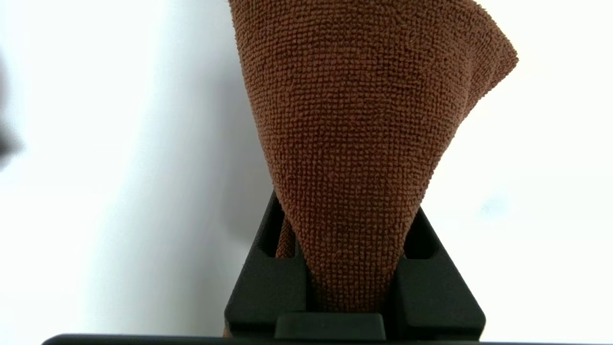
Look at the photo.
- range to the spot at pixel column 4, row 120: 18.9 cm
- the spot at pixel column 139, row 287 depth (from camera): 21.2 cm
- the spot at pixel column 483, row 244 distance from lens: 19.1 cm
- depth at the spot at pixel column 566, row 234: 18.5 cm
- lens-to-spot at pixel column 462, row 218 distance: 18.7 cm
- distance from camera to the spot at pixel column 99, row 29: 17.3 cm
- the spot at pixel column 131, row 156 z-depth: 19.0 cm
